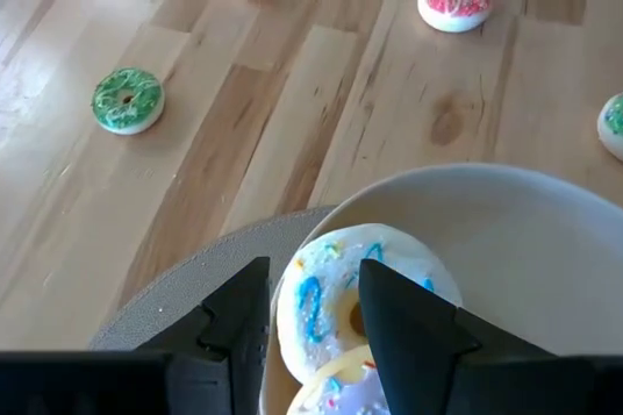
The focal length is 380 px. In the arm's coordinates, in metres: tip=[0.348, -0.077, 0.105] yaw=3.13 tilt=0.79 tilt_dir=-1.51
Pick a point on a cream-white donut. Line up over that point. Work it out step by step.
Cream-white donut: pixel (333, 290)
Spot straight below the gripper: (321, 311)
Offset right in the picture ≈ 0.005 m
Offset up in the picture ≈ 0.008 m
Picture right, in the arm's axes = (cos(yaw), sin(yaw)) = (cos(3.13), sin(3.13)) = (-1.000, 0.012)
Picture up, in the arm's axes = (-sin(yaw), cos(yaw)) = (-0.012, -1.000)
Move = offset right × picture right + offset up × picture up = 0.005 × (-1.000, 0.012) + 0.008 × (-0.012, -1.000) = (-0.005, -0.008) m
Goal = tip + move = (0.348, -0.077) + (-0.005, -0.008) = (0.343, -0.085) m
Length of the move = √((-0.005)² + (-0.008)²) = 0.009 m
Lined up before moving (within 0.02 m)? 0.009 < 0.02, so yes
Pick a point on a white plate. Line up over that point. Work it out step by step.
White plate: pixel (542, 233)
Spot straight below the gripper: (321, 311)
Offset right in the picture ≈ 0.114 m
Offset up in the picture ≈ 0.042 m
Picture right, in the arm's axes = (cos(yaw), sin(yaw)) = (cos(3.13), sin(3.13)) = (-1.000, 0.012)
Picture up, in the arm's axes = (-sin(yaw), cos(yaw)) = (-0.012, -1.000)
Move = offset right × picture right + offset up × picture up = 0.114 × (-1.000, 0.012) + 0.042 × (-0.012, -1.000) = (-0.115, -0.041) m
Goal = tip + move = (0.348, -0.077) + (-0.115, -0.041) = (0.233, -0.118) m
Length of the move = √((-0.115)² + (-0.041)²) = 0.122 m
Lined up before moving (within 0.02 m)? 0.122 ≥ 0.02, so no
